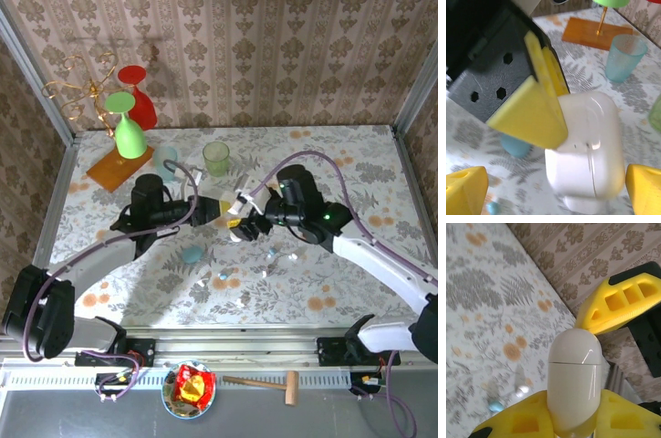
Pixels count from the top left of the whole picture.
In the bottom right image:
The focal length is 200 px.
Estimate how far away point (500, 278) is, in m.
0.493
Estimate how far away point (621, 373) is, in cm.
77.4
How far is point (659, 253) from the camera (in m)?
0.613
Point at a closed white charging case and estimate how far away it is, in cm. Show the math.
Position in the image: (575, 381)
Edge pixels: (575, 429), (578, 329)
Size in pixels = √((578 − 575)² + (429 − 329)²) = 100 px
Physical size ≈ 3.6 cm
Distance = focal length × physical size ÷ size in pixels = 200 × 3.6 ÷ 100 = 7.2 cm
